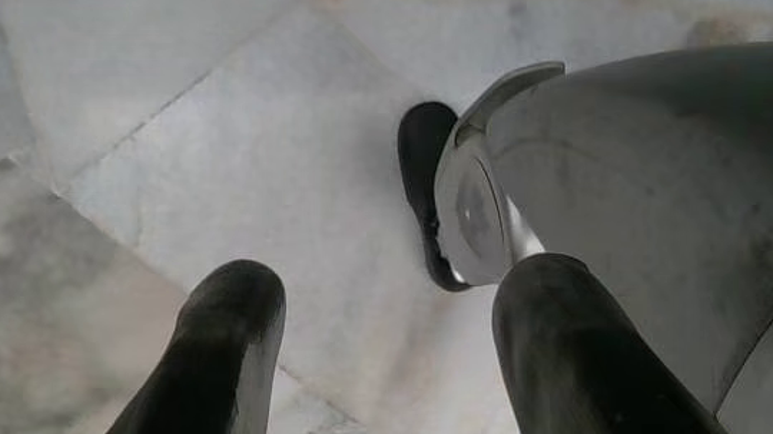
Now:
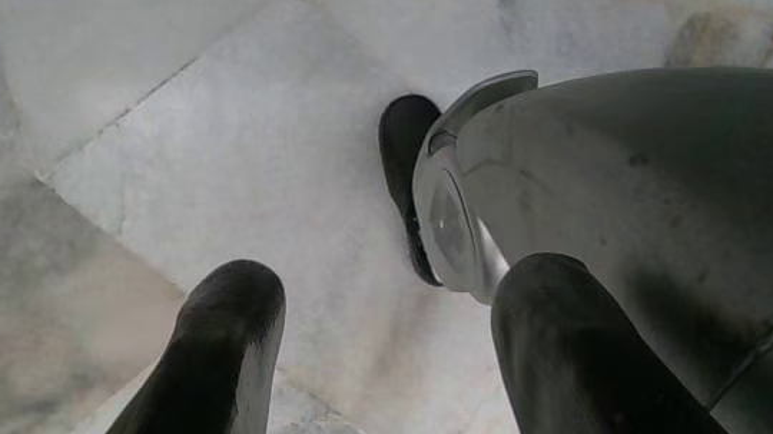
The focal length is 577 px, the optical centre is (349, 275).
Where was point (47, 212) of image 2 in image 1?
[64, 226]
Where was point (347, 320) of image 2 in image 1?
[363, 327]
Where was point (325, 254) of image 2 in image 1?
[341, 262]
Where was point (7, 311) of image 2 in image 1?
[24, 325]
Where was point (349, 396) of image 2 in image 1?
[367, 403]
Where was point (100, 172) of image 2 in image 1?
[116, 185]
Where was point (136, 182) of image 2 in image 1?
[152, 195]
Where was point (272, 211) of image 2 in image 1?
[288, 221]
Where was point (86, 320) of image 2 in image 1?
[103, 332]
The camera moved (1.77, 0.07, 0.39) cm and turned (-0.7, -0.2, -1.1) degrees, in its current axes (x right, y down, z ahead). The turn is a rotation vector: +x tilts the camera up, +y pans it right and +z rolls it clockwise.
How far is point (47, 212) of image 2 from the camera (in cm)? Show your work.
In image 1: (64, 226)
Lens distortion: small
With the camera's turn undone = (64, 226) rotated by (0.7, 0.2, 1.1) degrees = (67, 214)
Parallax in x = 67 - 47 = 20 px
Pixels from centre = 67 - 349 = -282 px
Depth = (focal length · move right - pixels from centre · move ahead) / parallax = (577 · 1.77 - (-282) · 0.39) / 20 = (1021.29 - (-109.98)) / 20 = 1131.27 / 20 = 56.6 cm
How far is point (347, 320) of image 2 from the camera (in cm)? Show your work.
In image 1: (363, 327)
Lens distortion: small
With the camera's turn undone = (363, 327) rotated by (0.7, 0.2, 1.1) degrees = (364, 320)
Parallax in x = 364 - 347 = 17 px
Pixels from centre = 364 - 349 = 15 px
Depth = (focal length · move right - pixels from centre · move ahead) / parallax = (577 · 1.77 - 15 · 0.39) / 17 = (1021.29 - 5.85) / 17 = 1015.44 / 17 = 59.7 cm
